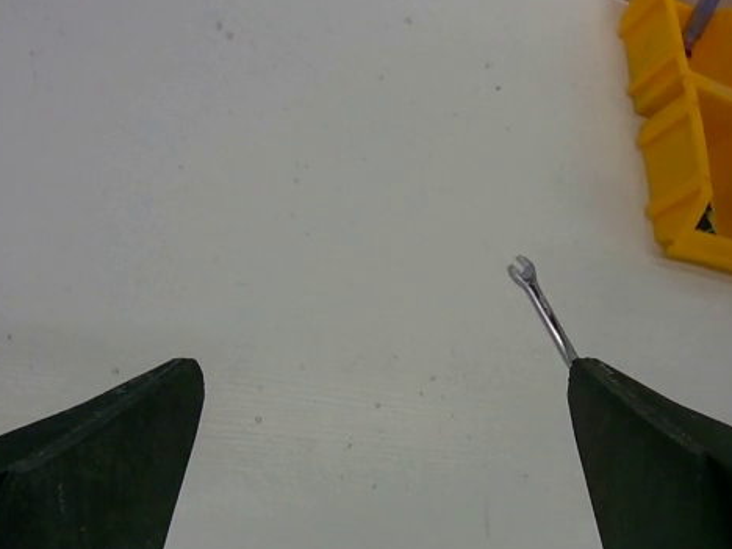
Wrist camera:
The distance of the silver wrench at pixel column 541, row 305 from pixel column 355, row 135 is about 8 inches.
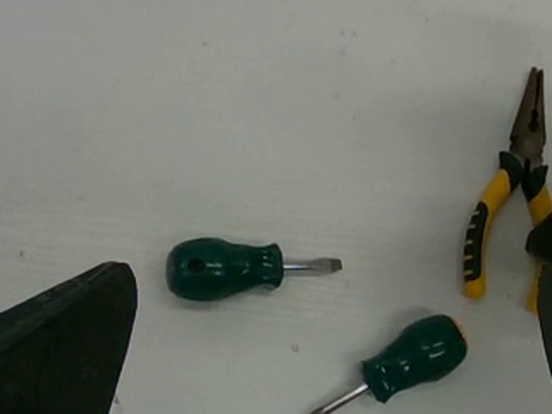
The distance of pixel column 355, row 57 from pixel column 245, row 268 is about 6 inches.
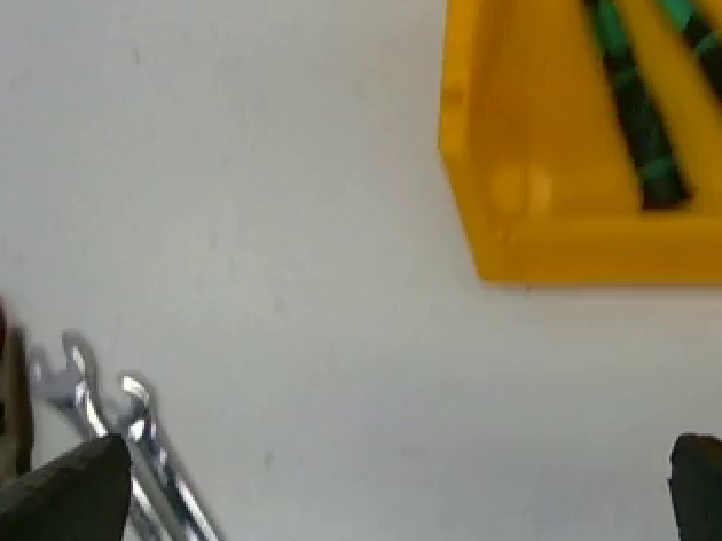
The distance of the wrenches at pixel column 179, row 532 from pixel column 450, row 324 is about 6 inches.
